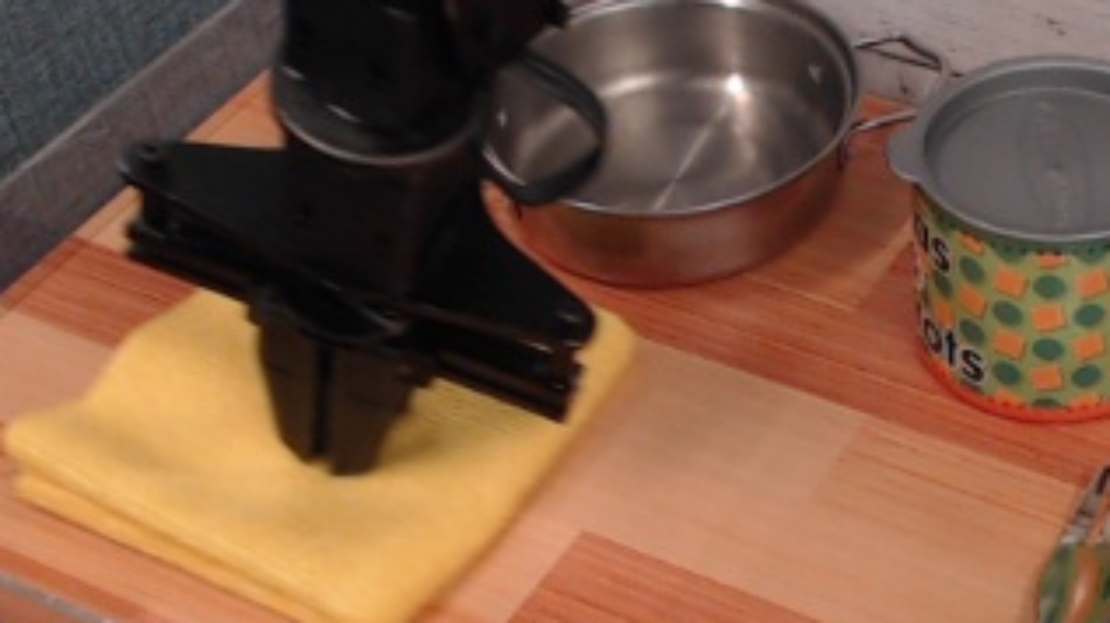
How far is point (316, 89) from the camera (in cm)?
40.5
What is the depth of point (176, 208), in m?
0.445
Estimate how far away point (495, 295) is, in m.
0.444
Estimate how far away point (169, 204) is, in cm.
44.6
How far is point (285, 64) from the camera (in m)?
0.410
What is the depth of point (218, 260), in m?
0.459
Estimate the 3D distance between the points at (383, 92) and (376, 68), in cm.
0.5
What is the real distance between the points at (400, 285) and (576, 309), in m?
0.036
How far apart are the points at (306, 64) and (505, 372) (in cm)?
8.3
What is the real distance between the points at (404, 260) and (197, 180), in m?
0.054
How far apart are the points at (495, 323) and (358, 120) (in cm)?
5.5
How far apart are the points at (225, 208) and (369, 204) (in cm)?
4.2
